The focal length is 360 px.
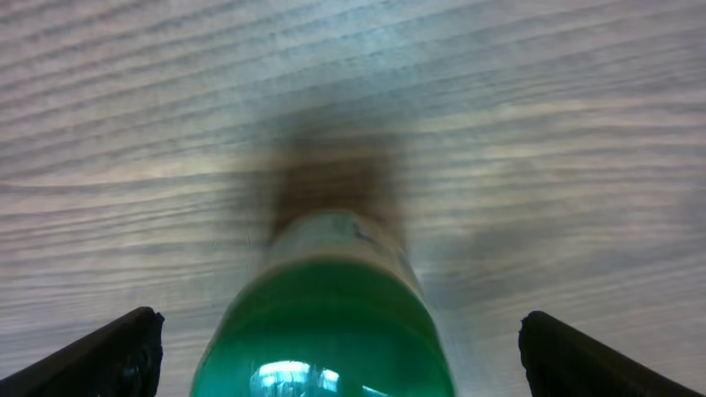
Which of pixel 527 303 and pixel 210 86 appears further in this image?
pixel 527 303

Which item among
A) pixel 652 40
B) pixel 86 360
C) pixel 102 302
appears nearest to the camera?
pixel 86 360

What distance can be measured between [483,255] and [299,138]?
9.9cm

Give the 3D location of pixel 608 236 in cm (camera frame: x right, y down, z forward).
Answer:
(12.0, 1.8, 16.4)

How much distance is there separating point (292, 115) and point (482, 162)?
0.279 feet

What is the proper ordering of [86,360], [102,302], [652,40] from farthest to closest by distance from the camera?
[102,302], [652,40], [86,360]

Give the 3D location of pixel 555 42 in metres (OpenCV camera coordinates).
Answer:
(0.085, -0.064, 0.147)

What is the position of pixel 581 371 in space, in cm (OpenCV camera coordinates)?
(4.7, 3.5, 7.1)

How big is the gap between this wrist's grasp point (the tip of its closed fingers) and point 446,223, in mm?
84

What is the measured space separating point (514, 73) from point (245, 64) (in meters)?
0.11

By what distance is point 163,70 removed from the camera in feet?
0.49

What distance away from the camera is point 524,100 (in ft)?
0.50

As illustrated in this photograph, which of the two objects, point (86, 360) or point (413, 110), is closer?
point (86, 360)

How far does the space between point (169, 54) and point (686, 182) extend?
9.16 inches

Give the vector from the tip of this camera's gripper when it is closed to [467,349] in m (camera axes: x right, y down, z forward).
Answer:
(0.058, 0.040, 0.080)

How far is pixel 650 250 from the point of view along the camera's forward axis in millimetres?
165

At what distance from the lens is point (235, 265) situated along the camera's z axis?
6.54 inches

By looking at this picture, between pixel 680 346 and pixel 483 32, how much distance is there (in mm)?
180

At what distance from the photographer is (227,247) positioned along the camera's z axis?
16.4 cm

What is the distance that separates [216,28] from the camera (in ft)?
0.48

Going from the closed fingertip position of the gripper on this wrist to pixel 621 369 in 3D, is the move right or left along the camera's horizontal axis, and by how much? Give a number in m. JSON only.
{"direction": "right", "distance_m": 0.049}

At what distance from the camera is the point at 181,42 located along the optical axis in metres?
0.15

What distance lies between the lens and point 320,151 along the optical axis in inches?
6.14

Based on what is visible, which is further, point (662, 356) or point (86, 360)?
point (662, 356)

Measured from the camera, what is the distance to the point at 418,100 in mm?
152

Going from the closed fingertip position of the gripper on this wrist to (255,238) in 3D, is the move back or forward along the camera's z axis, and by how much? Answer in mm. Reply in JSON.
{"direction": "forward", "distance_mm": 69}

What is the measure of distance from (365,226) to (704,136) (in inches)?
6.03
